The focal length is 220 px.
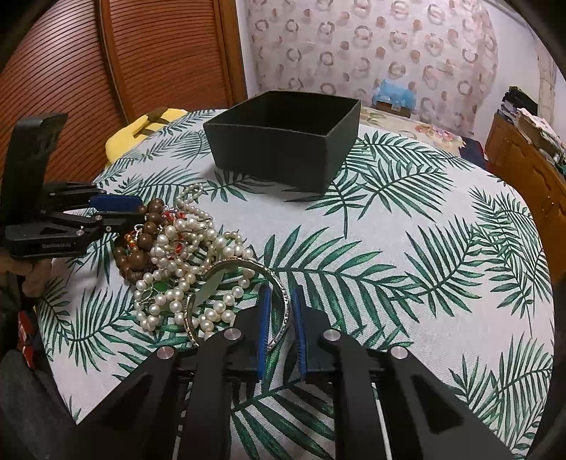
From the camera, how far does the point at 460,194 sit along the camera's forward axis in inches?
6.96

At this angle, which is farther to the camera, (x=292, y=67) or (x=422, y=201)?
(x=292, y=67)

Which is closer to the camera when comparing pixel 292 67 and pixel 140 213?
pixel 140 213

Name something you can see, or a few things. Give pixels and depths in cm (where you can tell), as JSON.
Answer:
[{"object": "metal bangle", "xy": [272, 282]}, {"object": "pearls", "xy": [184, 261], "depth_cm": 14.3}, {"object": "wooden slatted door", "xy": [123, 63]}]

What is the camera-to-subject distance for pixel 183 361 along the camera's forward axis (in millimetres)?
65

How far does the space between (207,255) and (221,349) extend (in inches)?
3.52

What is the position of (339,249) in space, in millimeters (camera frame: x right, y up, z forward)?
(40, -7, 150)

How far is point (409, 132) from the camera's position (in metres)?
0.891

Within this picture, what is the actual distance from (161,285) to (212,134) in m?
0.148

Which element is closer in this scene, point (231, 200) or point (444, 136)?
point (231, 200)

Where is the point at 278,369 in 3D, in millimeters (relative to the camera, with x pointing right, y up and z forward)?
(-2, -71, 104)

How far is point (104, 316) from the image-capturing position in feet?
0.409

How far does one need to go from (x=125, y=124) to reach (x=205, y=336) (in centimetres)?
100.3

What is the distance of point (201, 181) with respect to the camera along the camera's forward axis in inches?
8.63

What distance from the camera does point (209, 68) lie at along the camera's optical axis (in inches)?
35.74

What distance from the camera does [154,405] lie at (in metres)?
0.040

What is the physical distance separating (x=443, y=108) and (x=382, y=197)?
2008 mm

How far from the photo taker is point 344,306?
124mm
